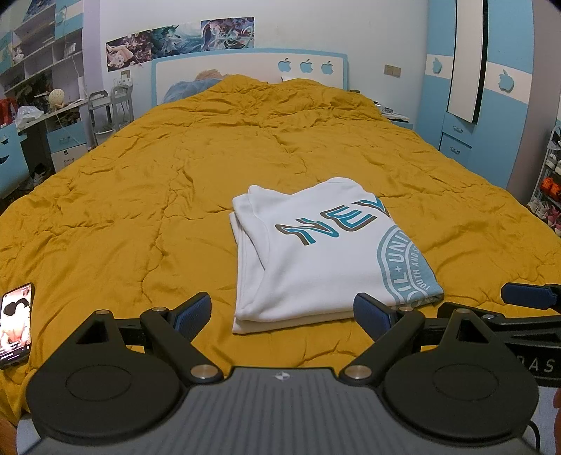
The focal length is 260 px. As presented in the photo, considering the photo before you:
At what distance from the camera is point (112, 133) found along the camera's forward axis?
151.5 centimetres

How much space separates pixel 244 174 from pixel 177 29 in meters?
1.89

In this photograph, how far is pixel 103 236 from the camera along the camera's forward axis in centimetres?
38.2

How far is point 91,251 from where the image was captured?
13.67 inches

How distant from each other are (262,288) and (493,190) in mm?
771

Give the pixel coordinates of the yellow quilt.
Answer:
[140, 195]

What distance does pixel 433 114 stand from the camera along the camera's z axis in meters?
1.88

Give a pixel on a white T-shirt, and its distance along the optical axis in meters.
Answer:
(309, 259), 0.302 meters

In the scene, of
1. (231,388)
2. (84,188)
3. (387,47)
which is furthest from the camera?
(387,47)

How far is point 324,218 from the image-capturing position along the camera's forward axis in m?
0.41

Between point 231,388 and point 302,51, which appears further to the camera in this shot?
point 302,51

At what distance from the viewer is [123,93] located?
4.983 feet

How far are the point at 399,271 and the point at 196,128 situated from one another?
3.649 ft

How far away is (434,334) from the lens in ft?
0.28

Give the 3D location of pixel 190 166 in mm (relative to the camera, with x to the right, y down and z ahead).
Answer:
(-246, -180, 657)

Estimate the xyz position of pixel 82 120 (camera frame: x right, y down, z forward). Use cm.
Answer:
(-151.9, -86.3, 141.8)

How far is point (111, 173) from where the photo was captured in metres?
0.64

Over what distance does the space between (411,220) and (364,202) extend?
102mm

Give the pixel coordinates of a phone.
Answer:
(15, 325)

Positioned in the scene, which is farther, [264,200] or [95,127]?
[95,127]
